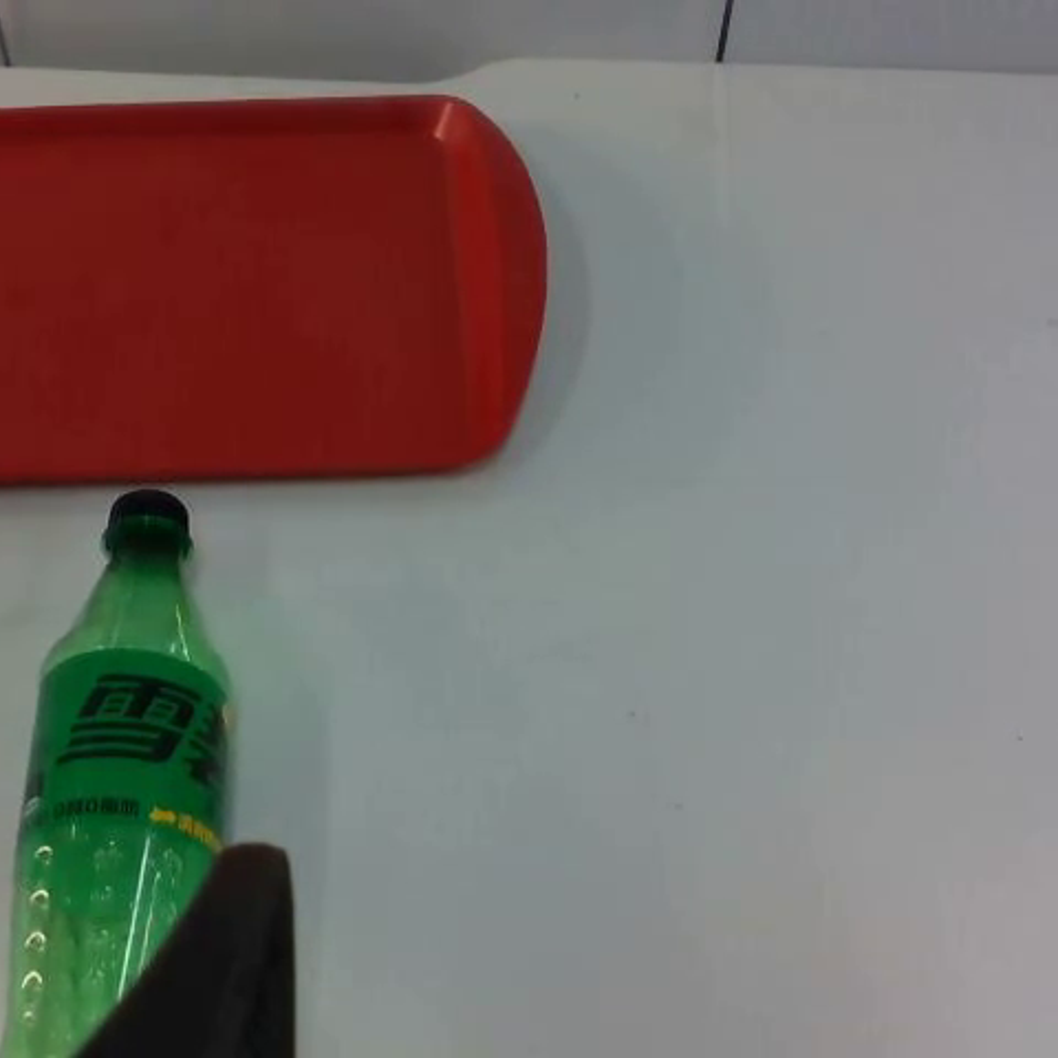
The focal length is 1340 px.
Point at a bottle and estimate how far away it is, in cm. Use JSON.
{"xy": [120, 821], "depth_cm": 37.2}
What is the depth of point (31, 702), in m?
0.47
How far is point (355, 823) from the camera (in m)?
0.43
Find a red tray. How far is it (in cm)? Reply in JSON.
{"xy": [168, 292], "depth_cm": 61.3}
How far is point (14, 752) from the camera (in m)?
0.46
